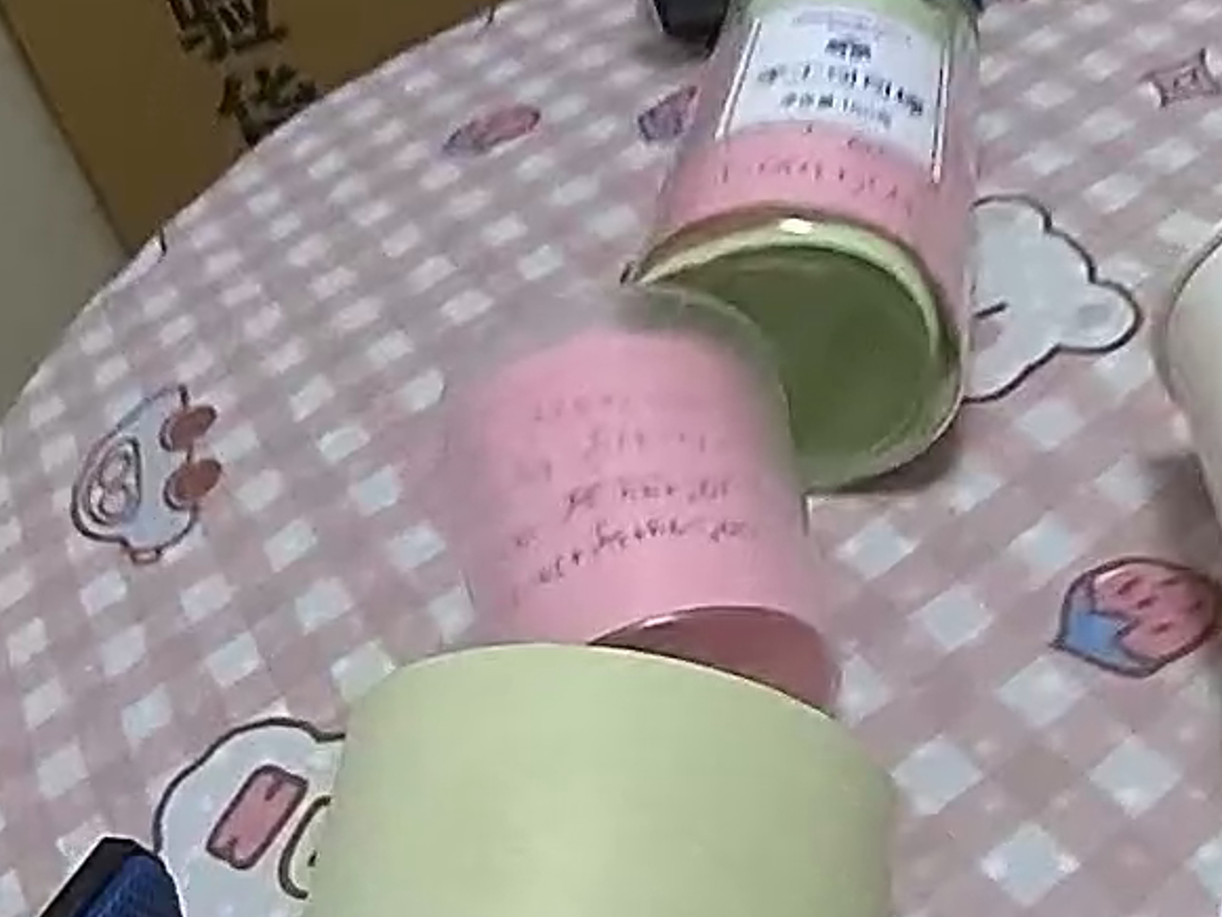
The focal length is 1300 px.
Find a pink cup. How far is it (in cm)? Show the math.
Location: (617, 495)
Edge pixels: (461, 558), (796, 483)
Size in the image = sqrt((796 - 461)**2 + (558 - 483)**2) = 343 px
Actual size ~ 5.8 cm
Distance from the camera = focal length * actual size / size in the image = 1300 * 5.8 / 343 = 22.0 cm
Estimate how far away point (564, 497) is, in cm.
20.7
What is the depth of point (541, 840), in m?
0.137
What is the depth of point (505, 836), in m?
0.138
